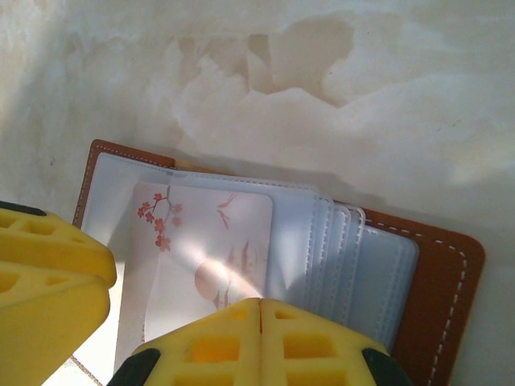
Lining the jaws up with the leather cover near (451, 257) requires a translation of 46 mm right and 26 mm up.
